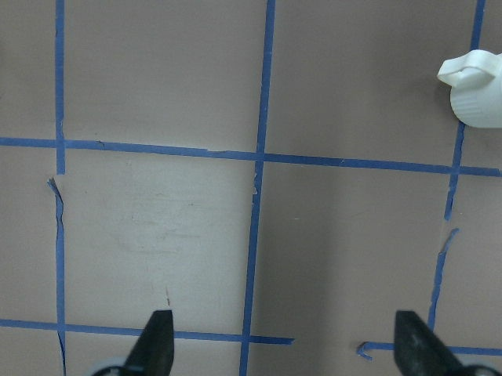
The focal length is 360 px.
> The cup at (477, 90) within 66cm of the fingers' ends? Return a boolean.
True
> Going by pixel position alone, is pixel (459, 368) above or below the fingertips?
Below
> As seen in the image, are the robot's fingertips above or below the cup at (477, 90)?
Below
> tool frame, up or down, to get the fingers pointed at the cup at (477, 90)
Up
